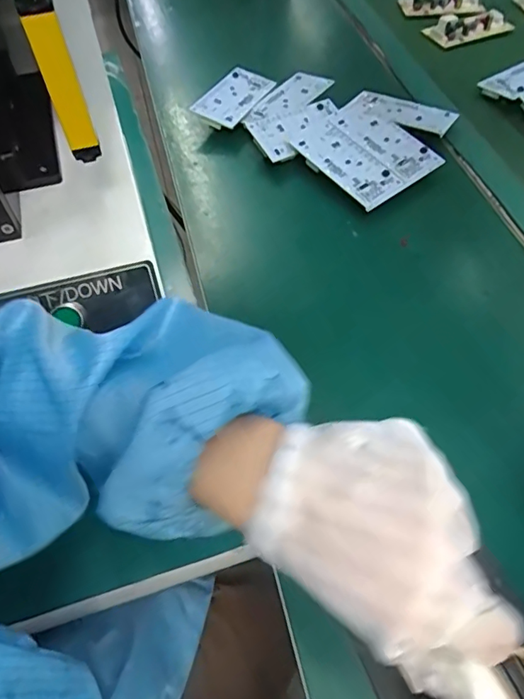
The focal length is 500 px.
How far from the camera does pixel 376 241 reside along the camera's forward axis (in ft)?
1.521

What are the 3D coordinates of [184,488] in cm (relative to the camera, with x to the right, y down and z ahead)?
(-3.3, 6.0, 21.4)

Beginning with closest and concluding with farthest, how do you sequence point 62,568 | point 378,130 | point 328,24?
point 62,568 < point 378,130 < point 328,24

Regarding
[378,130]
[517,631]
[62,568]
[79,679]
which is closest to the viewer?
[517,631]

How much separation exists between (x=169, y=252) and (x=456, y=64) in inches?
17.71

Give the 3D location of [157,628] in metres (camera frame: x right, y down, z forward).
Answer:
(-0.091, 0.242, 0.431)

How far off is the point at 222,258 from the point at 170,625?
0.342 m

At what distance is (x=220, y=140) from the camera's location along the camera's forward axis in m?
0.575

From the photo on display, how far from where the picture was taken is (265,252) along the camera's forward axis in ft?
1.589

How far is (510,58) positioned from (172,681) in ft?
2.570

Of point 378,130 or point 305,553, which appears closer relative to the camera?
point 305,553

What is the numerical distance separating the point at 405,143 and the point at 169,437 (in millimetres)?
450

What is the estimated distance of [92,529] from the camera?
0.363m

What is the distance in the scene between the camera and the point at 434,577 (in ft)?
0.582

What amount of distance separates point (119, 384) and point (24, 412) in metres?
0.052

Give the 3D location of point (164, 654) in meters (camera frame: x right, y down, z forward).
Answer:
(-0.083, 0.259, 0.422)

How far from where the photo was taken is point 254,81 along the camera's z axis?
0.607 meters

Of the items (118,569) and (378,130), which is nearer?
(118,569)

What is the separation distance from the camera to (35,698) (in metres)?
0.247

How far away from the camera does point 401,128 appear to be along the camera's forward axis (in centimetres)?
53.2

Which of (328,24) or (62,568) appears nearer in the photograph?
(62,568)

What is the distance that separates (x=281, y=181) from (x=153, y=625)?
0.447m

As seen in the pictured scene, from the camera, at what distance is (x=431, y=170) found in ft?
1.656
